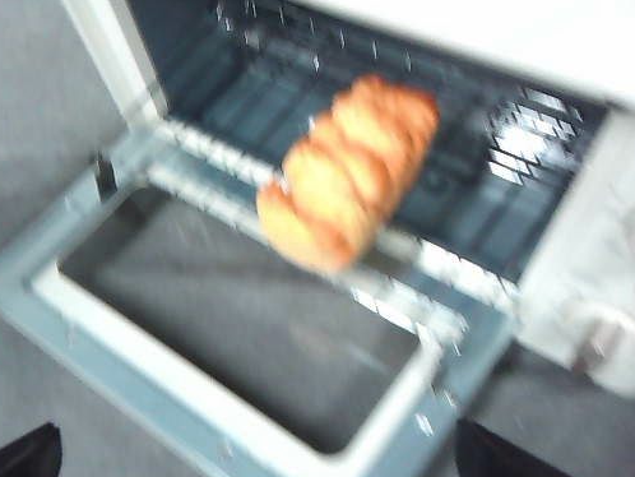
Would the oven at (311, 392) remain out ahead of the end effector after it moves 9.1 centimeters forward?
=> yes
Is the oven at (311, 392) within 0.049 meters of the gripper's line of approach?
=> no
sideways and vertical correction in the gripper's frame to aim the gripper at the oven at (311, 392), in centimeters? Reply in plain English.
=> To line the gripper up with the oven at (311, 392) in its own frame, it should move 3.3 centimeters to the right and 10.7 centimeters down.
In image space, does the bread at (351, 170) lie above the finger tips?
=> Yes.
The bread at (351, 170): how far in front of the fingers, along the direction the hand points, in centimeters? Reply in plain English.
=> The axial distance from the jaws to the bread at (351, 170) is 16.8 centimeters.
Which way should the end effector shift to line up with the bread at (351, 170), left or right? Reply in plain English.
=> Relative to the gripper, the bread at (351, 170) is on the right.
